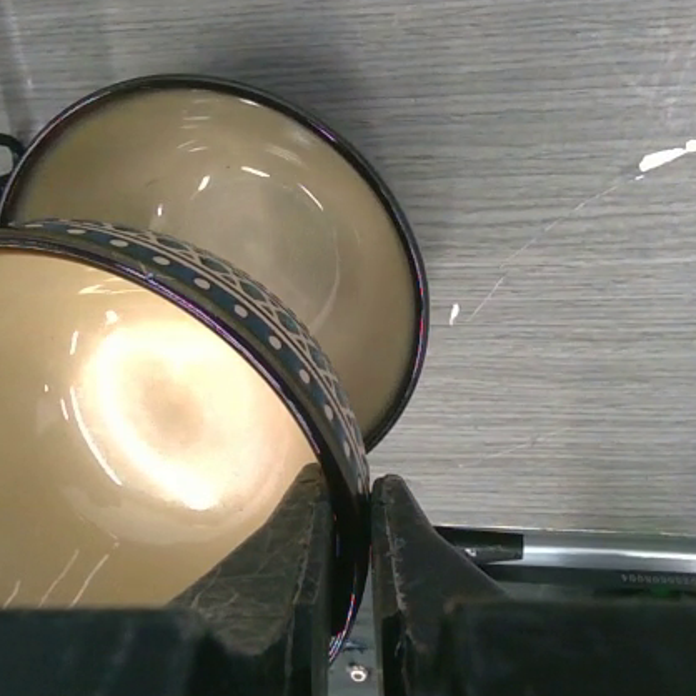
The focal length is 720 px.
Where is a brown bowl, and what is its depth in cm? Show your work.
Location: (187, 159)
Endpoints: (64, 112), (425, 334)
Size in the image = sqrt((425 - 64)^2 + (334 - 112)^2) = 424 px
True size: about 10.8 cm
Depth = focal length * true size / size in the image = 720 * 10.8 / 424 = 18.3 cm
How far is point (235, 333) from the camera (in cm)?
11.6
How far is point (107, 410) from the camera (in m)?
0.175
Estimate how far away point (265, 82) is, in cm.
23.2
